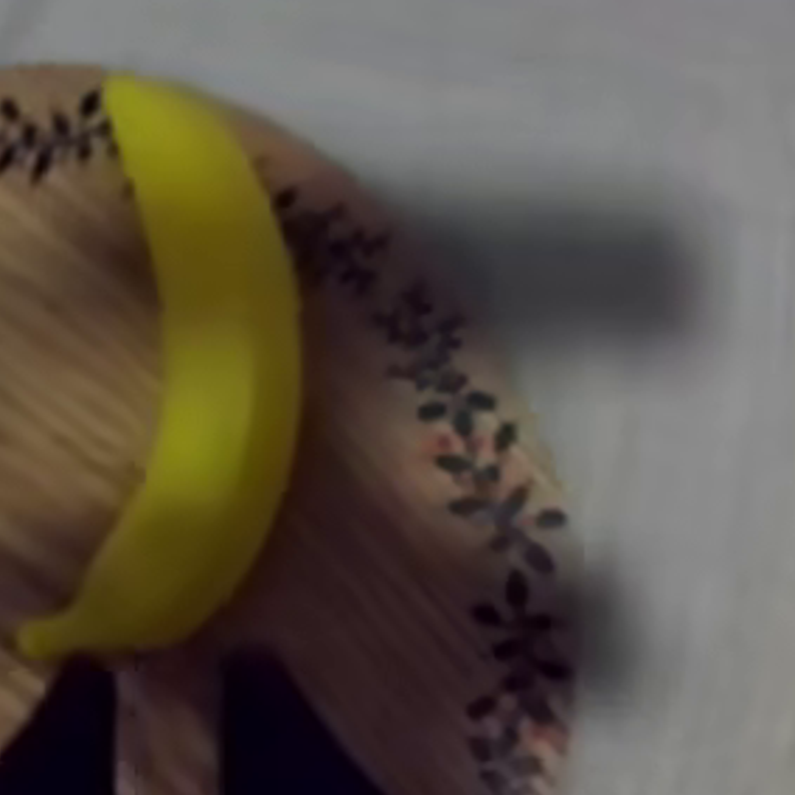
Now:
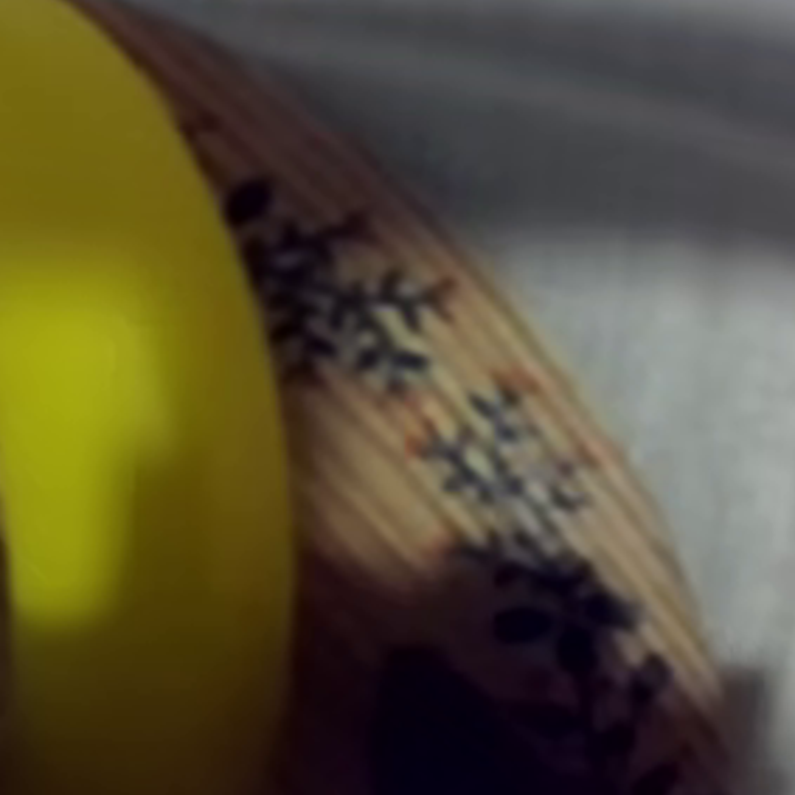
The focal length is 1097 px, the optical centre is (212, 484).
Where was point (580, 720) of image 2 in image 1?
[470, 469]
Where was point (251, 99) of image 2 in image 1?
[288, 150]
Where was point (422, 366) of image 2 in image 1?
[377, 281]
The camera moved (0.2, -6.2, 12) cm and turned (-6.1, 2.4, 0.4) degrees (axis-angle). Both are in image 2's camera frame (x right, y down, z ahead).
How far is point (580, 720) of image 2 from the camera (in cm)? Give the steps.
In image 1: (470, 469)
Lens distortion: too large to triangulate
Estimated depth ≈ 13.4 cm
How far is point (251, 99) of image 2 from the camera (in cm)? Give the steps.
In image 1: (288, 150)
Lens distortion: too large to triangulate
Estimated depth ≈ 13.2 cm
